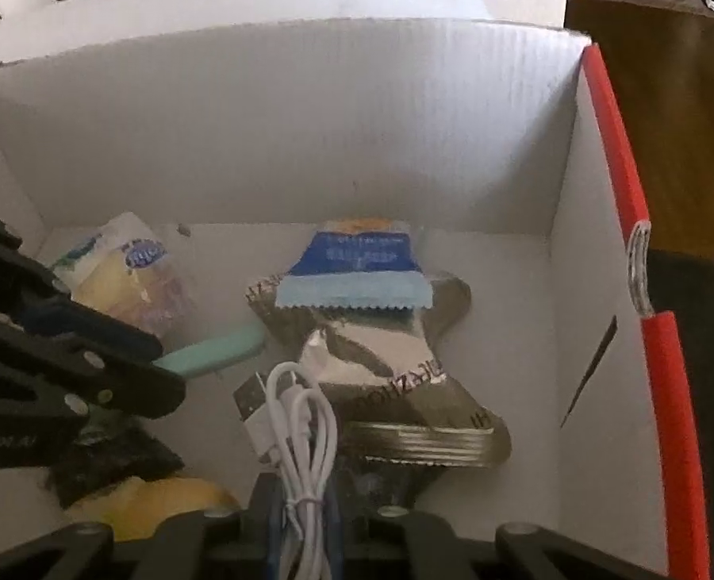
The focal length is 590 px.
Estimate the real-world distance between the box at column 286, row 140 and point column 218, row 10. Give it in cm. Answer in a sentence.
Answer:
The distance separating the box at column 286, row 140 and point column 218, row 10 is roughly 28.1 cm.
Estimate the real-world distance between point column 302, row 343 and point column 424, row 401. Give it in cm. Answer in a sentence.
Answer:
The distance separating point column 302, row 343 and point column 424, row 401 is roughly 4.6 cm.
Estimate the real-world distance between point column 669, row 383 and point column 431, row 478. Give it in cm. Answer in a sentence.
Answer:
The distance separating point column 669, row 383 and point column 431, row 478 is roughly 10.4 cm.
Estimate the real-world distance between point column 169, row 295 and point column 683, row 509. Give it in cm. Answer in a sentence.
Answer:
The distance separating point column 169, row 295 and point column 683, row 509 is roughly 18.5 cm.
Farther one, point column 218, row 10 or the box at column 286, row 140? Answer in a sentence.
Answer:
Of point column 218, row 10 and the box at column 286, row 140, the more remote from the camera is point column 218, row 10.
